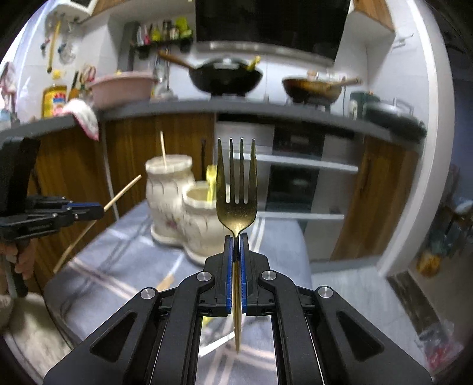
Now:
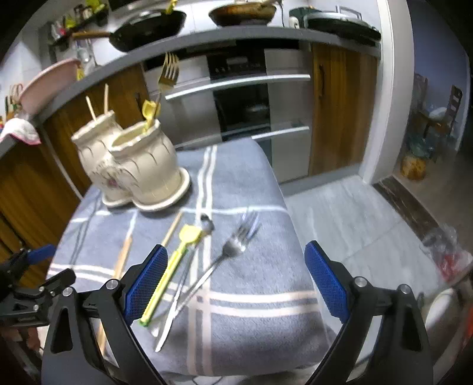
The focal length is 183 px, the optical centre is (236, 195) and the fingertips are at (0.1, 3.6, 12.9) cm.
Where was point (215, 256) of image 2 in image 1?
[248, 317]
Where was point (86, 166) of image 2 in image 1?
[152, 198]
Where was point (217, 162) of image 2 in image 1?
[264, 236]
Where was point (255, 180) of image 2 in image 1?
[293, 263]
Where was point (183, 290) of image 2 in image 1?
[216, 335]
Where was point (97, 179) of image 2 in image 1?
[157, 214]
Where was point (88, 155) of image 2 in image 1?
[159, 190]
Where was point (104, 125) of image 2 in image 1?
[182, 172]
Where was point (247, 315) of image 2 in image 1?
[263, 367]
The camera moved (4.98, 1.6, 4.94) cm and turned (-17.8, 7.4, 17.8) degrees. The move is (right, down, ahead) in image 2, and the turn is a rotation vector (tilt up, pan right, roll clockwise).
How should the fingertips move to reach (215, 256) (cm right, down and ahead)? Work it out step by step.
Same point in image 1: (248, 317)
Lens distortion: too large to triangulate
Estimated depth ≈ 19.6 cm
Right of the camera ≈ -2.4 cm
Down from the camera ≈ 6.8 cm
From the fingertips = (right, down, depth) − fingertips = (-2.4, 6.8, 19.6) − (0.1, 3.6, 12.9) = (-2.5, 3.2, 6.7) cm
Between the fingers? no
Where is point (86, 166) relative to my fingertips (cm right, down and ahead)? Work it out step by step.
Same point in image 1: (152, 198)
Lens distortion: too large to triangulate
Estimated depth ≈ 20.5 cm
Right of the camera ≈ -22.8 cm
Down from the camera ≈ -4.4 cm
From the fingertips = (right, down, depth) − fingertips = (-22.8, -4.4, 20.5) − (0.1, 3.6, 12.9) = (-22.9, -8.0, 7.6) cm
Between the fingers? no
